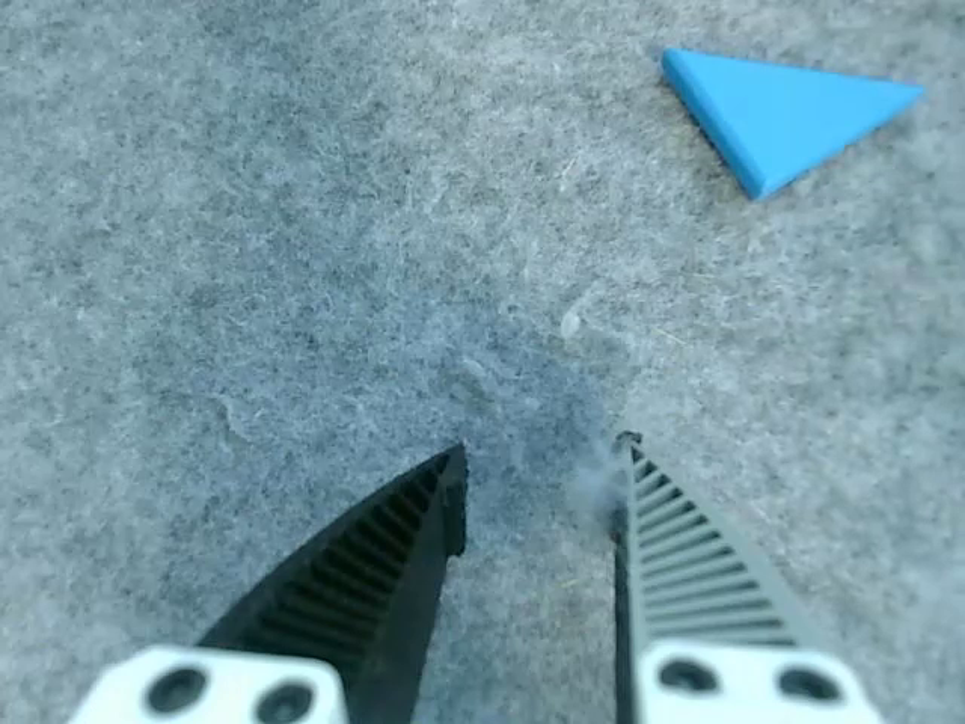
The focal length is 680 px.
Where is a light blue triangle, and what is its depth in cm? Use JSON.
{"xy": [778, 106], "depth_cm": 12.8}
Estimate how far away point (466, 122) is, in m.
0.144
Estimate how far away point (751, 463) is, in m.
0.130
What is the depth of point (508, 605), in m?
0.132
